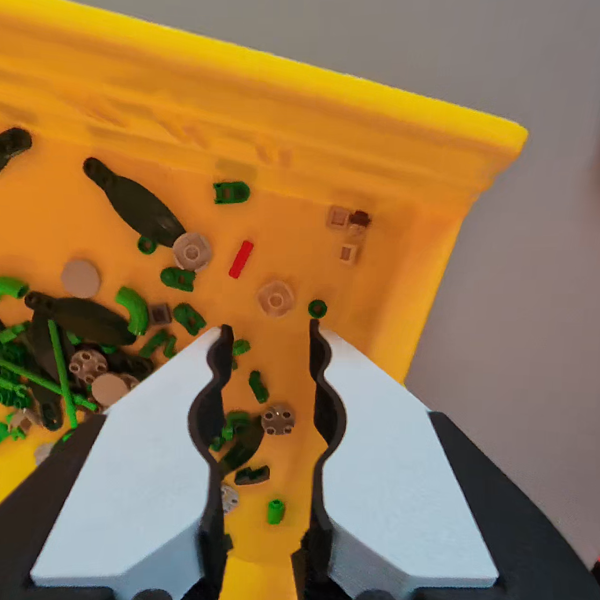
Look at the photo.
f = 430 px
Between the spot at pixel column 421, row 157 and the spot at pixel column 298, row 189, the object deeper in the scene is the spot at pixel column 298, row 189.
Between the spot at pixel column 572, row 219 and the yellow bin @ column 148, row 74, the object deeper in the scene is the spot at pixel column 572, row 219.
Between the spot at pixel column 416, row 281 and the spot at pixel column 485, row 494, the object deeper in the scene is the spot at pixel column 416, row 281.
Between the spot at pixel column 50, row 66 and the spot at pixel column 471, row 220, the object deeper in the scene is the spot at pixel column 471, row 220.
